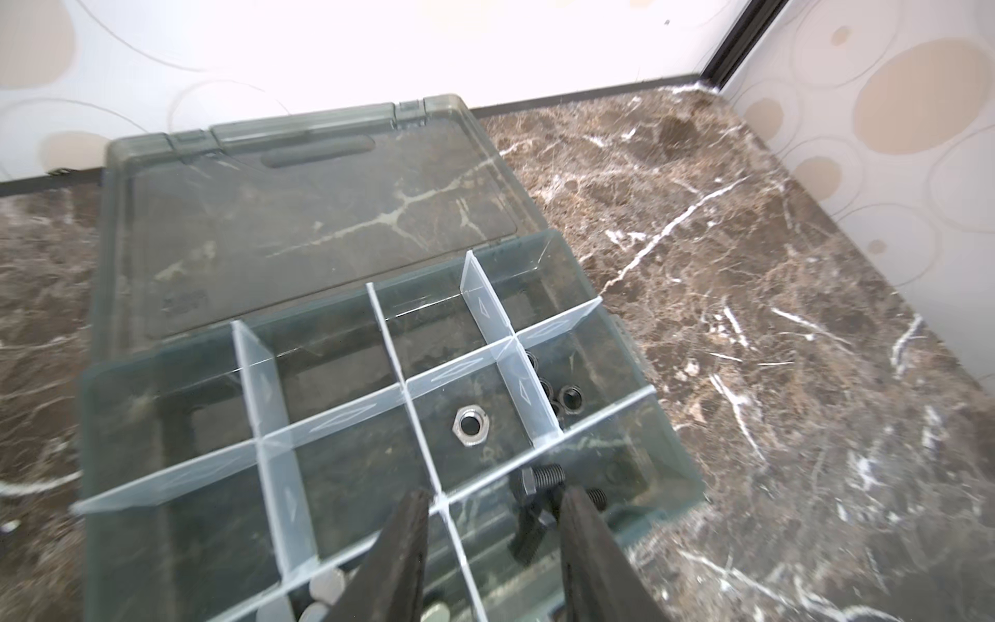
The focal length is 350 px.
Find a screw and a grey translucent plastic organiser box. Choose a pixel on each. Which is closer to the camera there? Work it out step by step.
Screw: at (534, 480), depth ~ 21.9 cm
Grey translucent plastic organiser box: at (209, 538), depth ~ 19.5 cm
Compare the depths: 19.5 < 21.9
Closer to the camera: grey translucent plastic organiser box
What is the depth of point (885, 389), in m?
0.334
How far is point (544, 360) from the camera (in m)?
0.277
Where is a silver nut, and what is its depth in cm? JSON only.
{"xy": [471, 411], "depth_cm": 24.2}
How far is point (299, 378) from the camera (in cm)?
23.8
